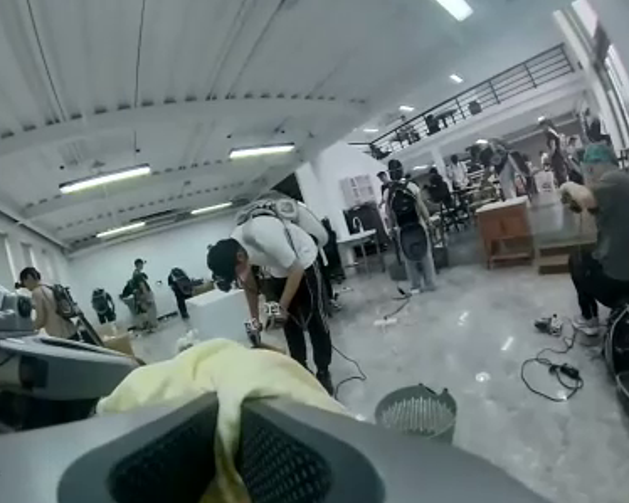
Which has the larger distance to the camera, the point at (155, 209) or the point at (195, 303)?
Options: the point at (195, 303) | the point at (155, 209)
Answer: the point at (155, 209)
Which has the larger distance to the camera, the point at (187, 217) or the point at (89, 234)?
Options: the point at (187, 217) | the point at (89, 234)
Answer: the point at (187, 217)
Which has the larger distance to the camera, the point at (52, 98) or the point at (347, 301)?
Options: the point at (347, 301) | the point at (52, 98)
Answer: the point at (347, 301)
depth from camera for the point at (303, 49)
Options: 234 cm | 417 cm | 132 cm | 742 cm
Answer: 234 cm
